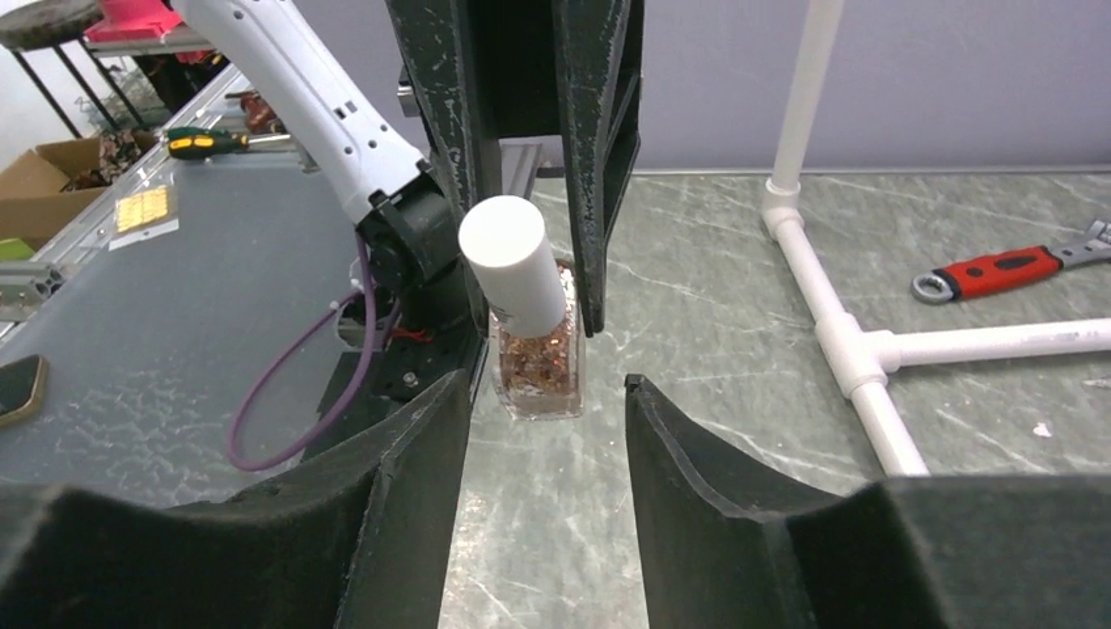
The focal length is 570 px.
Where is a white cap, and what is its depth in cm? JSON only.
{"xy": [503, 235], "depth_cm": 10.0}
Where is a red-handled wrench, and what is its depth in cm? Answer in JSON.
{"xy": [1001, 271], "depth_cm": 50.2}
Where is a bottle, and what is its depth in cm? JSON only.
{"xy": [526, 281], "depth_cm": 10.4}
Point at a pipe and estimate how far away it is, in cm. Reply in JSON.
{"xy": [1067, 337], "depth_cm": 43.8}
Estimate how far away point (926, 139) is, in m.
0.664
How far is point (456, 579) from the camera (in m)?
0.382
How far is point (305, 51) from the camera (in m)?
0.393
